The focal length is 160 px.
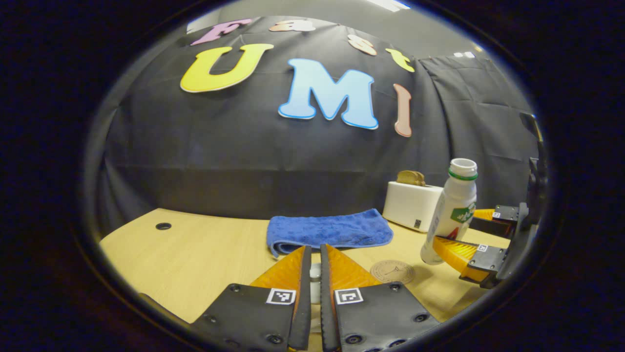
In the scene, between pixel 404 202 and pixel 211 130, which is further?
pixel 404 202

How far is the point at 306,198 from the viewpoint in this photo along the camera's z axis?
56.4 cm

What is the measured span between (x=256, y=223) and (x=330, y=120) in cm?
48.9

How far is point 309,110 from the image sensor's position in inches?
20.15

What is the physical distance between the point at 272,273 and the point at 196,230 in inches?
17.18

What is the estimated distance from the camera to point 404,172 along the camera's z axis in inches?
20.63

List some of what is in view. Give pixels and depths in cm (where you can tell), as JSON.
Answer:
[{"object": "white toaster", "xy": [411, 205], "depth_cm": 46.9}, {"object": "water bottle", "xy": [451, 209]}, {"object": "folded blue towel", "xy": [329, 230], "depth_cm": 40.7}, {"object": "teapot lid", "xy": [316, 271], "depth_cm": 8.5}, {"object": "wooden table", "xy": [195, 254], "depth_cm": 23.0}, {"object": "round brown coaster", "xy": [393, 271], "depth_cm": 24.0}]

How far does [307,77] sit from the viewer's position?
1.600 feet

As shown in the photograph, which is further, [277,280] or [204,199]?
[204,199]

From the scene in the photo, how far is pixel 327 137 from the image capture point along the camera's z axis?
54.5 cm

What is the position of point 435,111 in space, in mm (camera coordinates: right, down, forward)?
(769, -503, 695)

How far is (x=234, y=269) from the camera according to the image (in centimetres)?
22.6

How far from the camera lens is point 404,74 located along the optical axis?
23.41 inches

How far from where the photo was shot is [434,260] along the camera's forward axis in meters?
0.17

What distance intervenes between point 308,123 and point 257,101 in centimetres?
20.7

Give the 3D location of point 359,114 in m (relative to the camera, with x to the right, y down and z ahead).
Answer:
(0.170, -0.294, 0.557)

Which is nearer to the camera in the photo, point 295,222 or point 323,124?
point 295,222

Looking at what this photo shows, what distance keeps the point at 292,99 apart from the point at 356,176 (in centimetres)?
40.7
